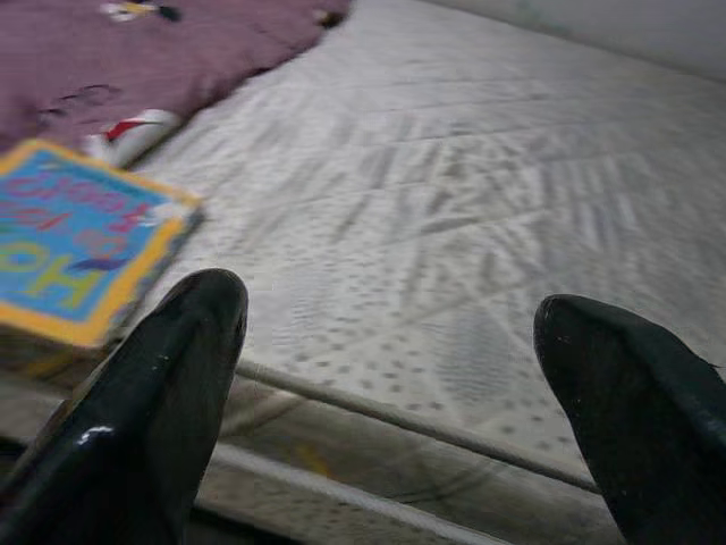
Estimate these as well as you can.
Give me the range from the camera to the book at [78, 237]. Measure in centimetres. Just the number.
37.7

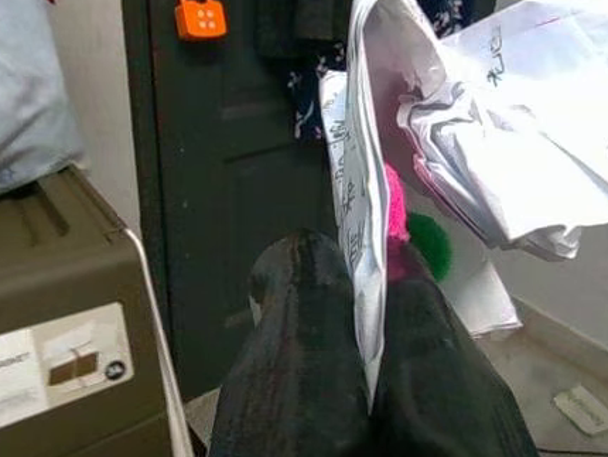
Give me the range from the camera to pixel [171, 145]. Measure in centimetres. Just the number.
87.7

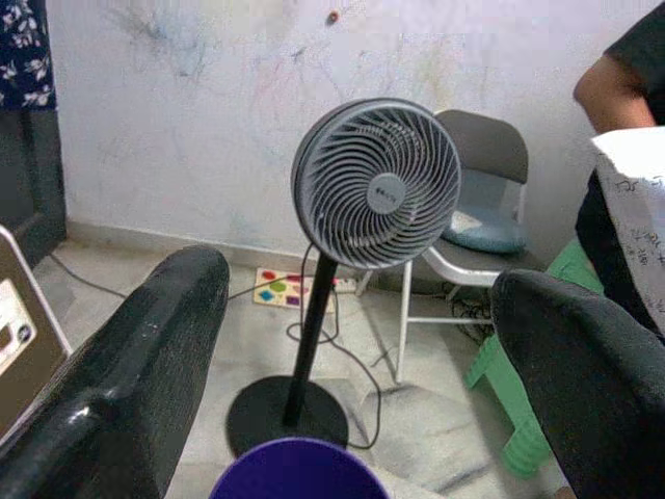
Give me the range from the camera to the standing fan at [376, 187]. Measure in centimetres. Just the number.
62.0

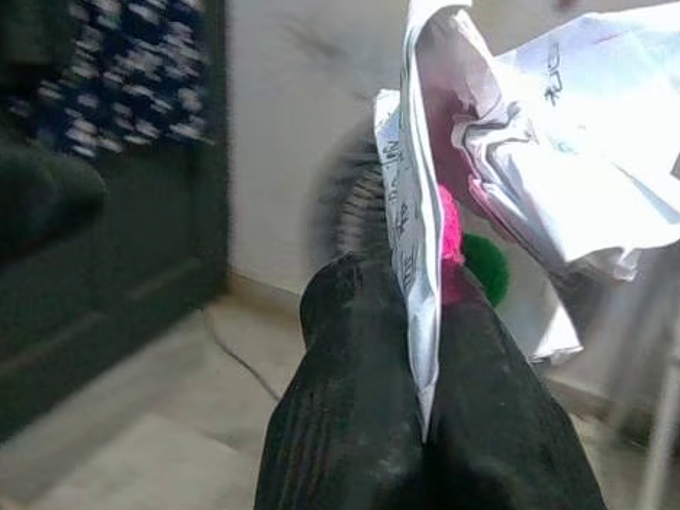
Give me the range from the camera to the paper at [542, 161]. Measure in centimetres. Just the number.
10.4

